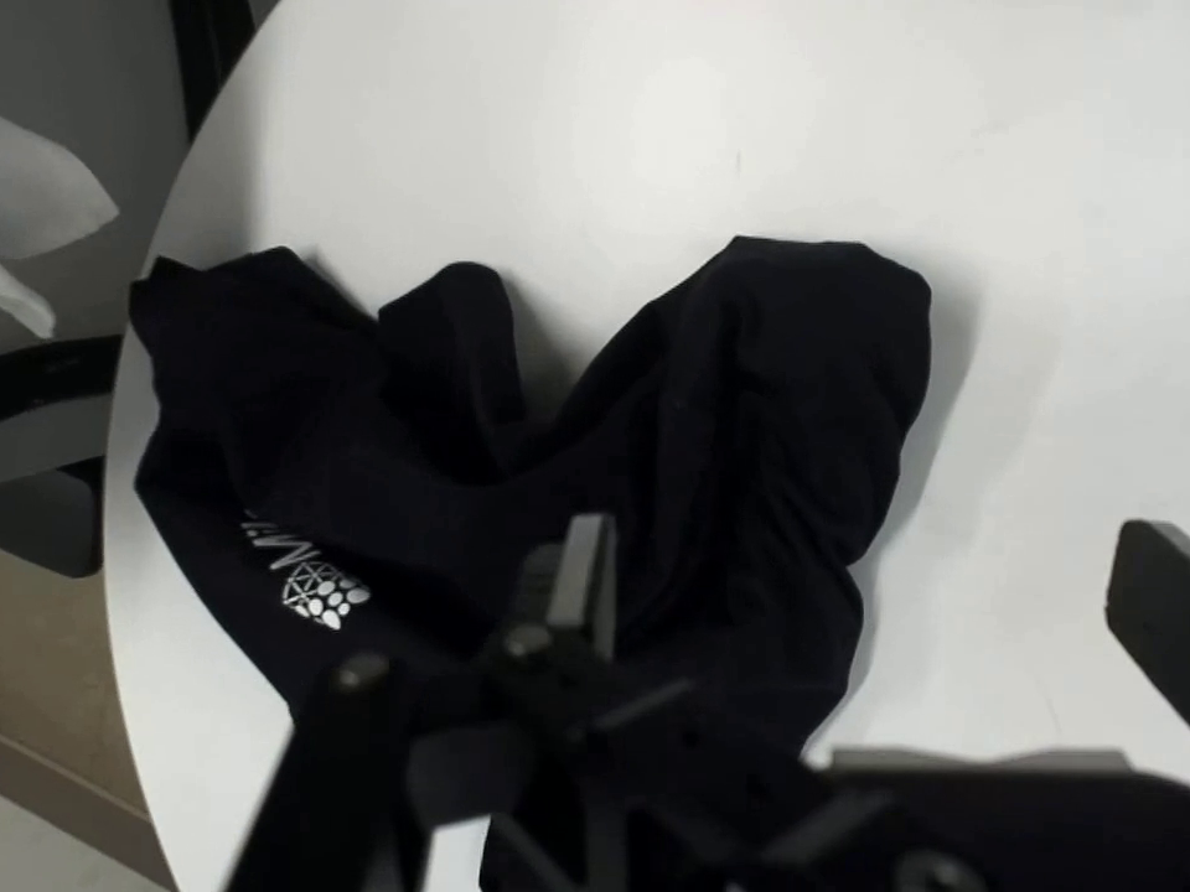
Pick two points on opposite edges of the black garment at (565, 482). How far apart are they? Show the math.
Real span ~ 33.1 cm
Opposite edges: (143, 460), (889, 500)
Apparent span = sqrt((889 - 143)**2 + (500 - 460)**2) = 747 px
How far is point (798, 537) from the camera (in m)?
0.38
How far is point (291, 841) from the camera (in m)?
0.08
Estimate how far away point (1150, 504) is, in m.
0.36
